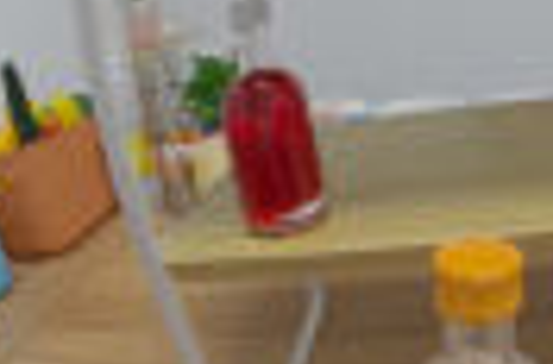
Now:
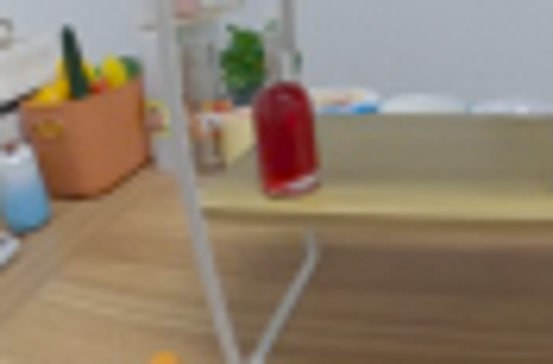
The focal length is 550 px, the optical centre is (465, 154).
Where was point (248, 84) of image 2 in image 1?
[217, 115]
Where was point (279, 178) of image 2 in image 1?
[271, 209]
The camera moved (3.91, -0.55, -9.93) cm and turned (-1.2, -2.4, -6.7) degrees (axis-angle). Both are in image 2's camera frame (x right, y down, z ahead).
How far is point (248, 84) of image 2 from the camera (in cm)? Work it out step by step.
In image 1: (217, 115)
Lens distortion: too large to triangulate
Depth ≈ 142.9 cm
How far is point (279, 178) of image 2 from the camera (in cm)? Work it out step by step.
In image 1: (271, 209)
Lens distortion: too large to triangulate
Depth ≈ 32.2 cm
